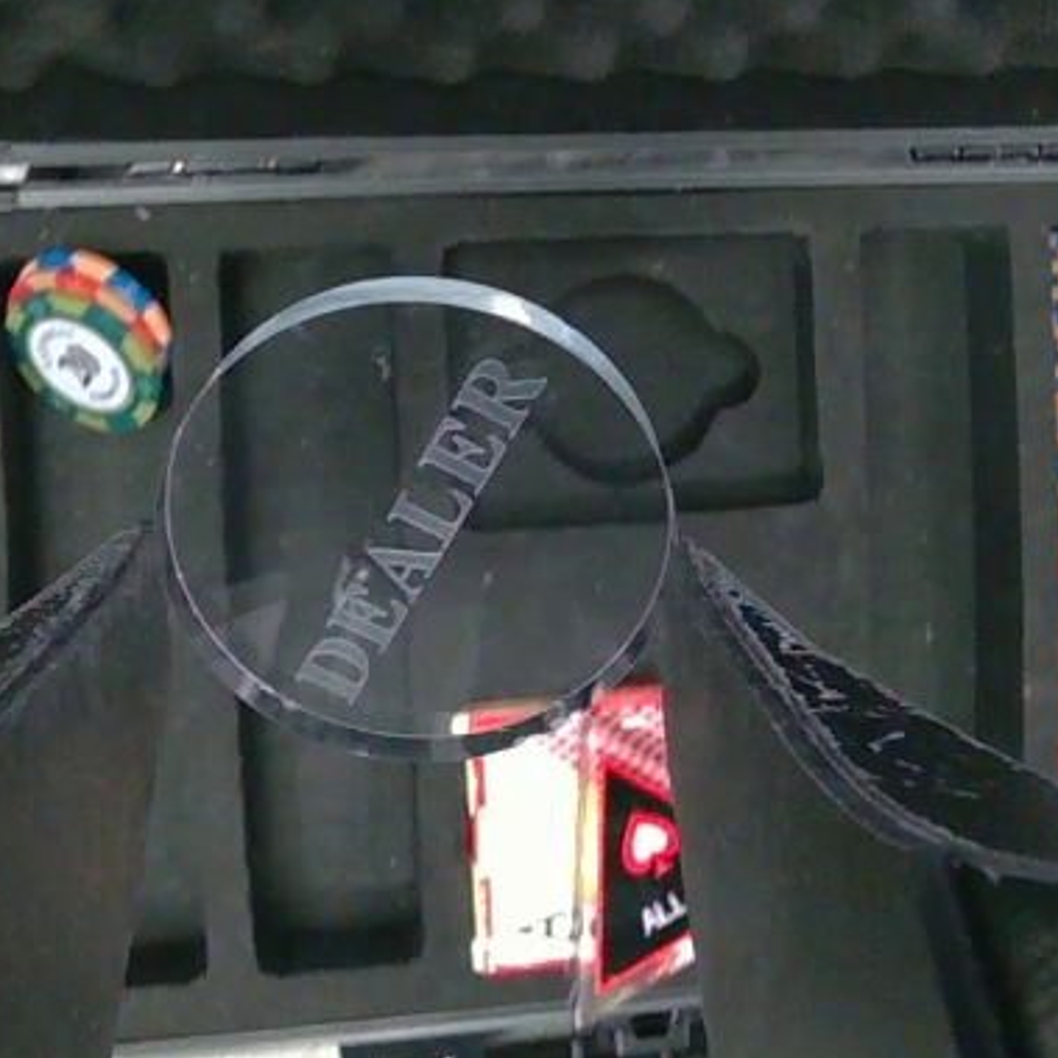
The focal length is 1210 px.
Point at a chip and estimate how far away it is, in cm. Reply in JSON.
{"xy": [82, 311], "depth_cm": 26.9}
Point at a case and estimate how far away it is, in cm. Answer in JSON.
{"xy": [738, 29], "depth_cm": 28.3}
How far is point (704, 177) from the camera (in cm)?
29.1
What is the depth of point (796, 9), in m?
0.279
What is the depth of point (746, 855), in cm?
9.5
